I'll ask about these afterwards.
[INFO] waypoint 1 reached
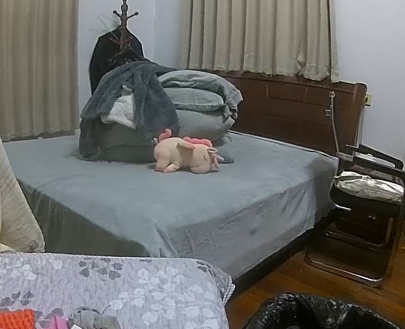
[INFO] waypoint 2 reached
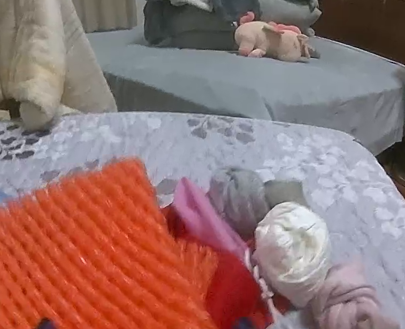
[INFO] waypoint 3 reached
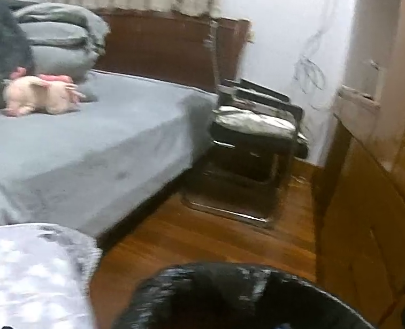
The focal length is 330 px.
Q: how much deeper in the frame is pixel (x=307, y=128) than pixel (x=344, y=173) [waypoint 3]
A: Close to 0.86 m.
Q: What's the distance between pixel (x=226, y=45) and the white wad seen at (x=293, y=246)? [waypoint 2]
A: About 1.32 m.
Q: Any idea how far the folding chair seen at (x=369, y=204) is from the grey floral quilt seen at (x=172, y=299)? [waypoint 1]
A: About 1.32 m, straight-line.
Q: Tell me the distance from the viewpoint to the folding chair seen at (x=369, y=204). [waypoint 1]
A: Somewhere near 1.48 m.
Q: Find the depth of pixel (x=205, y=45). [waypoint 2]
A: Looks like 1.42 m.
